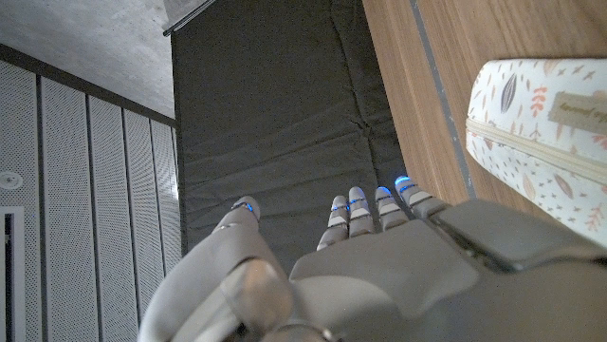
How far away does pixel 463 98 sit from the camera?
22.5 centimetres

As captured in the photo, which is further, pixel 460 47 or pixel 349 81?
pixel 349 81

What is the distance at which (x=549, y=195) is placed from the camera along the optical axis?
0.14m

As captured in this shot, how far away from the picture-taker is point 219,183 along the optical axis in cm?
83.4

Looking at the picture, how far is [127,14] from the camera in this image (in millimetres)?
967

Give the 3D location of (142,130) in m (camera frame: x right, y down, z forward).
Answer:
(-1.198, -0.346, 1.556)

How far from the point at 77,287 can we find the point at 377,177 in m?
1.52

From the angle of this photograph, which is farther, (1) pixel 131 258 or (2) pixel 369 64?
(1) pixel 131 258

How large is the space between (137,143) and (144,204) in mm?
402

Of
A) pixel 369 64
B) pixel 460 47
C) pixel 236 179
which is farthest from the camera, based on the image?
pixel 236 179

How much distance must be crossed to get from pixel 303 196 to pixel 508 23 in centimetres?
59.8

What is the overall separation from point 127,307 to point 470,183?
1747 mm

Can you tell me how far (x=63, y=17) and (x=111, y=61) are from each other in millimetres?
247

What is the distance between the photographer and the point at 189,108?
3.058ft

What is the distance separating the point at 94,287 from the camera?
1128 millimetres

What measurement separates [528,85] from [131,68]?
1.71 meters

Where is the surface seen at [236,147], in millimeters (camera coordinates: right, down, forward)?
(-266, -122, 824)

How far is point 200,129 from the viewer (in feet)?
2.95

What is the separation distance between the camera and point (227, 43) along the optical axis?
0.89m

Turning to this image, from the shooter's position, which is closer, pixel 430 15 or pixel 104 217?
pixel 430 15

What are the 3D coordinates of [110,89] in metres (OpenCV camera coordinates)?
(-1.253, -0.544, 1.357)

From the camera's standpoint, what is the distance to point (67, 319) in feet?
3.30

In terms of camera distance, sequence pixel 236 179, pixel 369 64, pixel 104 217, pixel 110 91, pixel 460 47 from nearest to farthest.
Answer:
1. pixel 460 47
2. pixel 369 64
3. pixel 236 179
4. pixel 104 217
5. pixel 110 91
